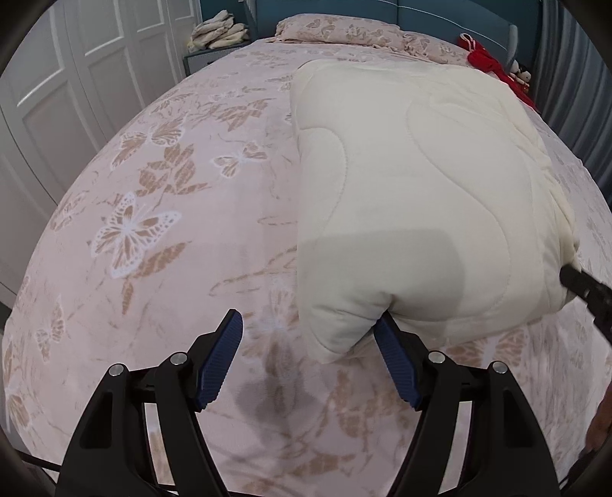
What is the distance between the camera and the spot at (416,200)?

96 millimeters

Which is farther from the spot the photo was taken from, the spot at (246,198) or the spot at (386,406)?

the spot at (246,198)

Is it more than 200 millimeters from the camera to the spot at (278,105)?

yes

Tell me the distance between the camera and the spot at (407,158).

103 millimeters

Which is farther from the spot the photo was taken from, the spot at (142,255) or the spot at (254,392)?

the spot at (142,255)

